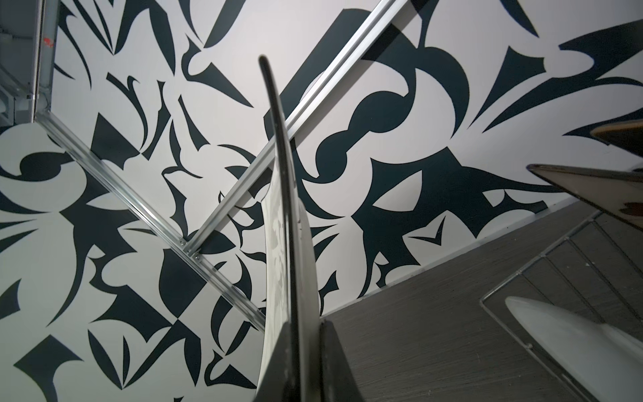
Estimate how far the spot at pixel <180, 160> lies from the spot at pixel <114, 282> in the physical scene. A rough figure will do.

0.33 m

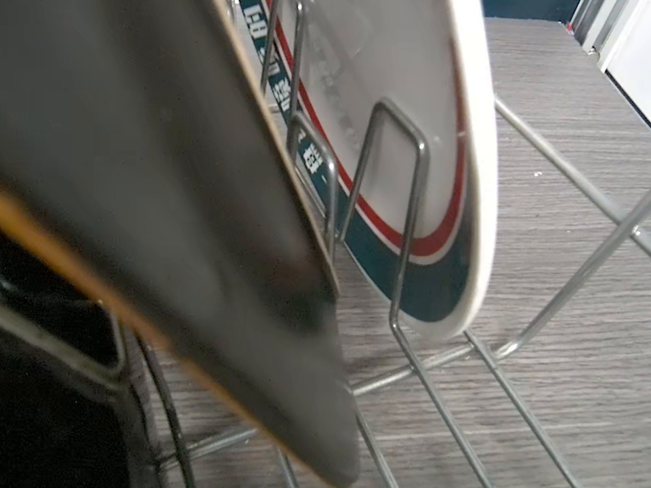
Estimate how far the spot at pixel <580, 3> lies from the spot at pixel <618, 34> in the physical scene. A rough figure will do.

0.04 m

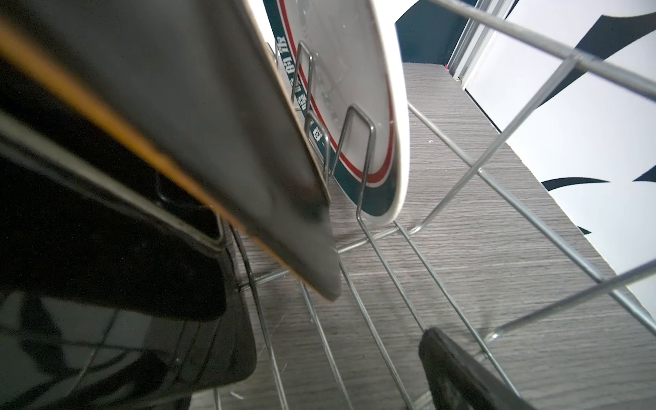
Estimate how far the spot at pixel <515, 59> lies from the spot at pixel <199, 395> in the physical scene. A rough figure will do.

0.49 m

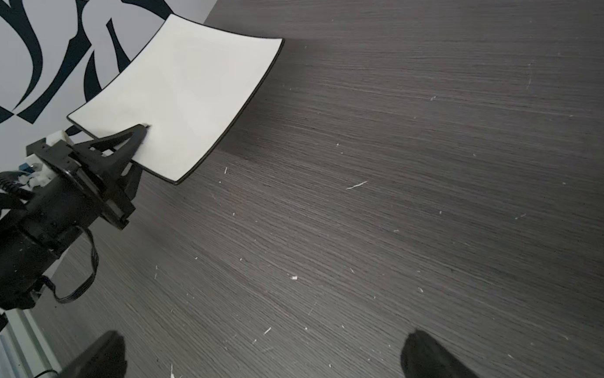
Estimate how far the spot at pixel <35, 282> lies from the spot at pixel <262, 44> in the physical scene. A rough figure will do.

0.35 m

